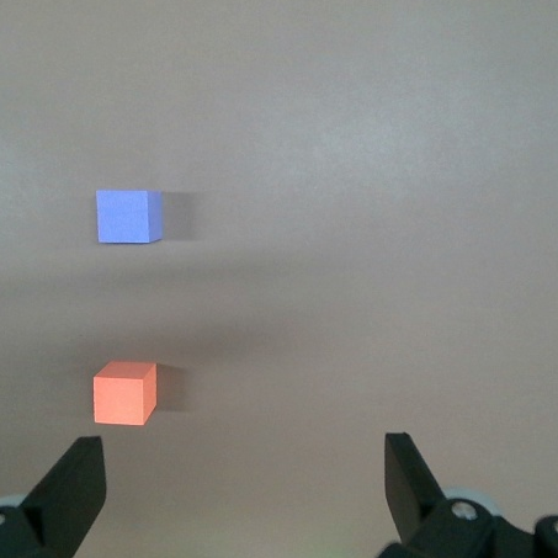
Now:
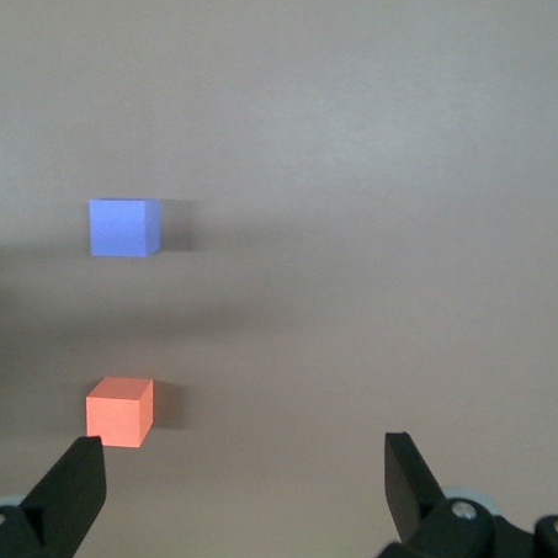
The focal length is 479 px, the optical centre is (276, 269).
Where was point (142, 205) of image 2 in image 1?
[145, 194]
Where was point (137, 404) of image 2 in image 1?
[141, 384]
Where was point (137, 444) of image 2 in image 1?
[141, 422]
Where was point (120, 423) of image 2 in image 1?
[124, 402]
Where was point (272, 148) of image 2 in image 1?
[266, 143]
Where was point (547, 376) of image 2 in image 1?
[530, 355]
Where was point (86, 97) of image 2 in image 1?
[94, 99]
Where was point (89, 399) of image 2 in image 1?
[96, 379]
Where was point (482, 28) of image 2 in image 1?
[456, 30]
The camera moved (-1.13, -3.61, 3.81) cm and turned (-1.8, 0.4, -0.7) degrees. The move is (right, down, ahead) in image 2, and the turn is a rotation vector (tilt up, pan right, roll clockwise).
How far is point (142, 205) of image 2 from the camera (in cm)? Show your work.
In image 1: (145, 194)
Lens distortion: small
With the camera's turn undone = (145, 194) rotated by (1.8, -0.4, 0.7) degrees = (142, 177)
Parallax in y = 177 - 205 = -28 px
Pixels from centre = 177 - 269 = -92 px
Depth = (focal length · move down - pixels from centre · move ahead) / parallax = (479 · (-3.61) - (-92) · 3.81) / (-28) = (-1729.19 - (-350.52)) / (-28) = -1378.67 / (-28) = 49.2 cm
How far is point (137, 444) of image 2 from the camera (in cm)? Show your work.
In image 1: (141, 422)
Lens distortion: small
With the camera's turn undone = (141, 422) rotated by (1.8, -0.4, 0.7) degrees = (137, 404)
Parallax in y = 404 - 444 = -40 px
Pixels from centre = 404 - 269 = 135 px
Depth = (focal length · move down - pixels from centre · move ahead) / parallax = (479 · (-3.61) - 135 · 3.81) / (-40) = (-1729.19 - 514.35) / (-40) = -2243.54 / (-40) = 56.1 cm
